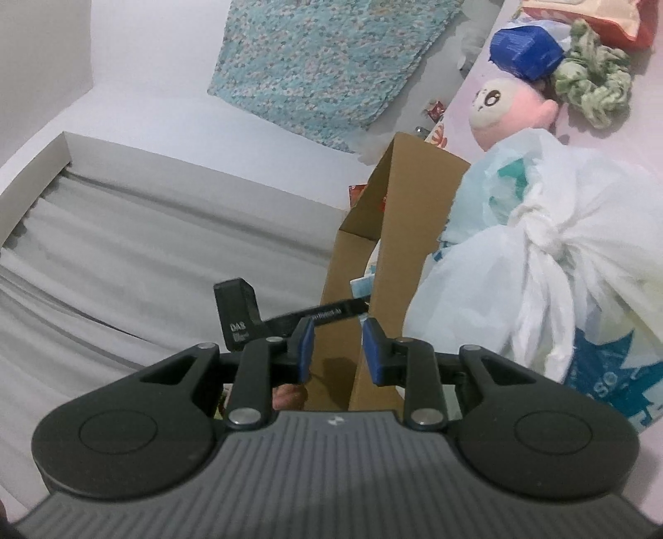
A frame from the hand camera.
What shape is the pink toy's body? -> It is rounded, like a ball.
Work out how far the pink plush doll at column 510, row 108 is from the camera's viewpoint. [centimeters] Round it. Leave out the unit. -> 24
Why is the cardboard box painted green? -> It isn't green; it's brown.
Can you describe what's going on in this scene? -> A black gripper with blue-tipped fingers is in front of an open cardboard box, with a black item bearing white lettering near its fingers. To the right, a pale surface holds a tied plastic bag, a small pink toy and a few other items. Grey draped fabric and a blue patterned cloth are in the background.
